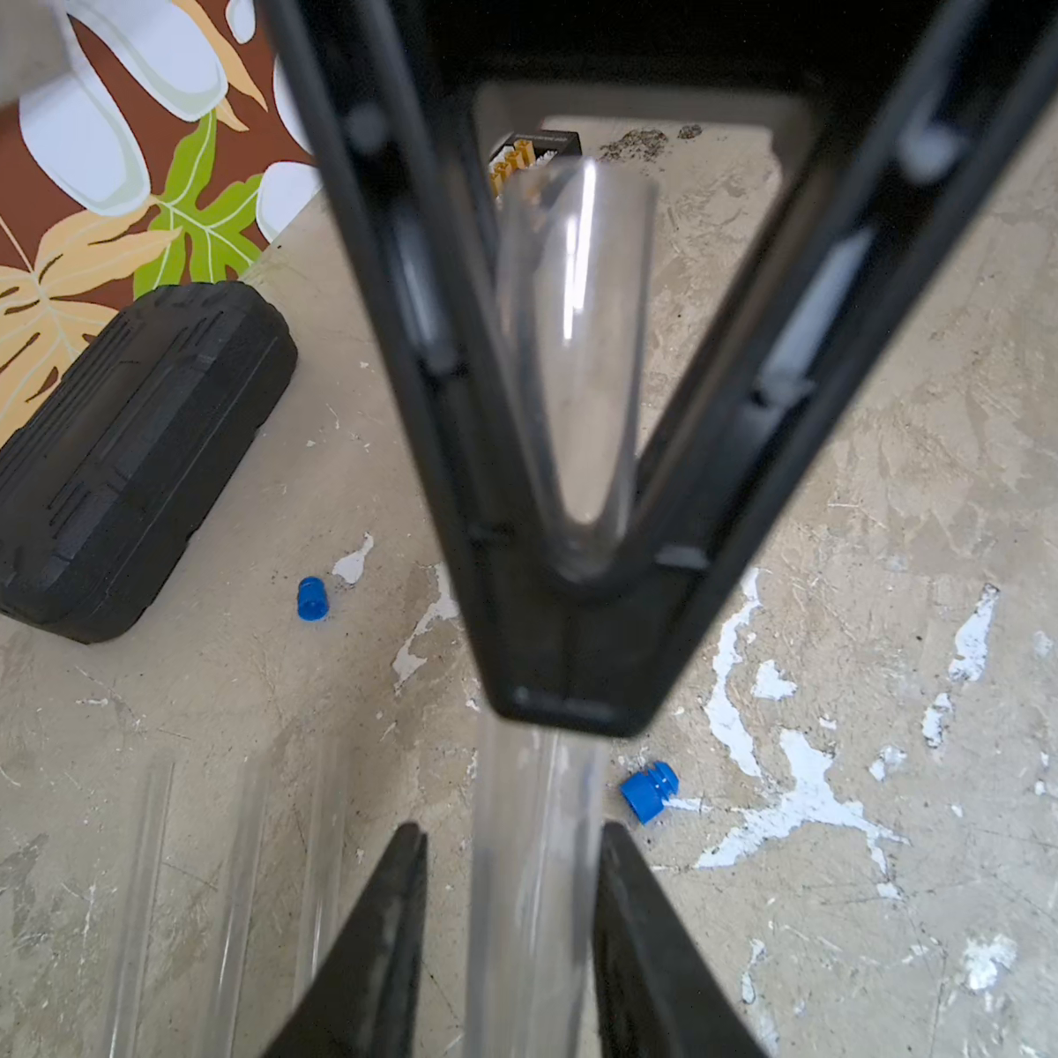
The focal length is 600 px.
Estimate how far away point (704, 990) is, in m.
0.064
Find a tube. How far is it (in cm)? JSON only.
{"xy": [154, 791], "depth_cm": 30.6}
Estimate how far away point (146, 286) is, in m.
0.533
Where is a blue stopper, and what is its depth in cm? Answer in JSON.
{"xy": [648, 787], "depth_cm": 22.8}
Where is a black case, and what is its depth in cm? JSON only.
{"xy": [61, 541], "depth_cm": 33.0}
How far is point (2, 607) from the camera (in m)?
0.336
